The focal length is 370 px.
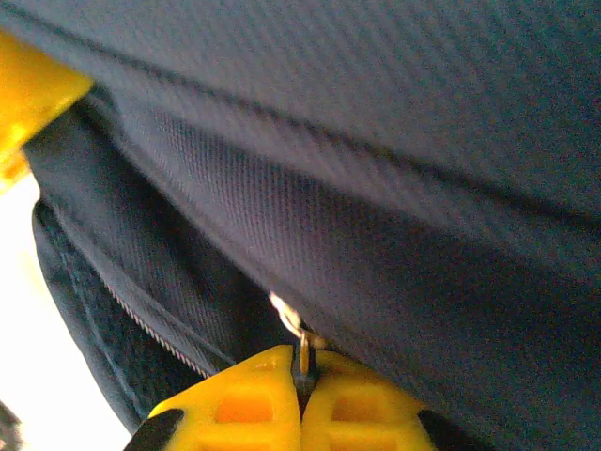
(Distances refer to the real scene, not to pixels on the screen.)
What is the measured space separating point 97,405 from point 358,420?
9.35 inches

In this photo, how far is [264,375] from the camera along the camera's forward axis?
0.251ft

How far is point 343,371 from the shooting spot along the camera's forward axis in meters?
0.08

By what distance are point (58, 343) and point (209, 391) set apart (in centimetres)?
22.3

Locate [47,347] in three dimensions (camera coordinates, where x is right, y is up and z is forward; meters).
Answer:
(-0.174, -0.083, 0.247)

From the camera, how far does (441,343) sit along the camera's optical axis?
0.06 meters

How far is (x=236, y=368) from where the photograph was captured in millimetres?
78

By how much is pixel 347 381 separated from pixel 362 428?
1.5 cm

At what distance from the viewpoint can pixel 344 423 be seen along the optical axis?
0.06m

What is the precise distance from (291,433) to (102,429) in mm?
257

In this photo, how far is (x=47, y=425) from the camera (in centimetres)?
29.7

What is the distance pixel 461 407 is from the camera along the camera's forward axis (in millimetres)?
63

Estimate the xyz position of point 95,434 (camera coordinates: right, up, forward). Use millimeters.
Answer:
(-147, -148, 257)

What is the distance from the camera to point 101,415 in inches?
9.50

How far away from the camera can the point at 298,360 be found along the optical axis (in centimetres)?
8.2

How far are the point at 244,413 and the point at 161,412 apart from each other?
0.055 ft

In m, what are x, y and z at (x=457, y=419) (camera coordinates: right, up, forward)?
(0.026, -0.033, 0.062)
